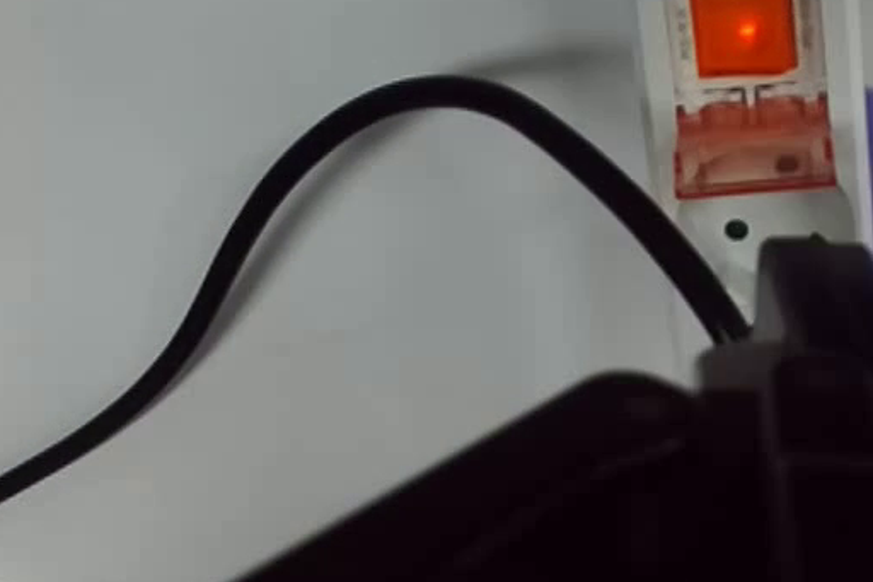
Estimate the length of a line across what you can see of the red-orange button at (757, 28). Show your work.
Physical size: about 2.1 cm
Edges: (693, 34), (794, 26)
Size in pixels = sqrt((794 - 693)^2 + (34 - 26)^2) = 101 px
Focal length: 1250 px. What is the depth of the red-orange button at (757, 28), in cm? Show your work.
Distance from the camera = focal length * physical size / size in pixels = 1250 * 2.1 / 101 = 26.0 cm
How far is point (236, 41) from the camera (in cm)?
31.6
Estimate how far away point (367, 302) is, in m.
0.342
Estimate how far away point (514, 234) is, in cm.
33.0
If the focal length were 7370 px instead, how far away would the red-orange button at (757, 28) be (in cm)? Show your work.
Distance from the camera = focal length * physical size / size in pixels = 7370 * 2.1 / 101 = 153.2 cm
